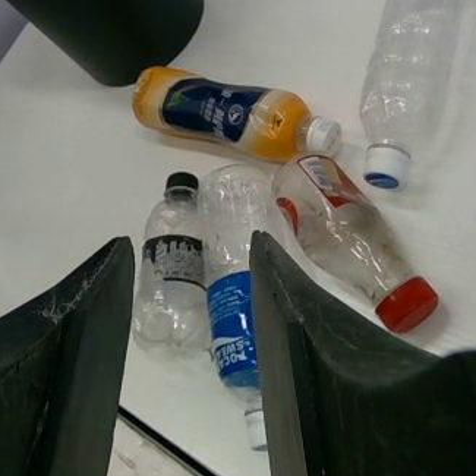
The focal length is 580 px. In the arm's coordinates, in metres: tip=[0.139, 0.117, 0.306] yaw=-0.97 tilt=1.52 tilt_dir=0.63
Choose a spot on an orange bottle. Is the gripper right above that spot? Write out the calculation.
Orange bottle: pixel (270, 125)
Where the gripper would land: (433, 445)
Offset right in the picture ~ -0.065 m
Offset up in the picture ~ 0.240 m
Picture right, in the arm's axes = (cos(yaw), sin(yaw)) = (cos(-0.97), sin(-0.97)) = (0.565, -0.825)
Picture up, in the arm's axes = (-sin(yaw), cos(yaw)) = (0.825, 0.565)
Move = offset right * picture right + offset up * picture up = -0.065 * (0.565, -0.825) + 0.240 * (0.825, 0.565) = (0.161, 0.189) m
Goal = tip + move = (0.139, 0.117) + (0.161, 0.189) = (0.300, 0.306) m
Distance to move = sqrt(0.161**2 + 0.189**2) = 0.248 m
Lined up (within 0.02 m)? 0.248 >= 0.02, so no
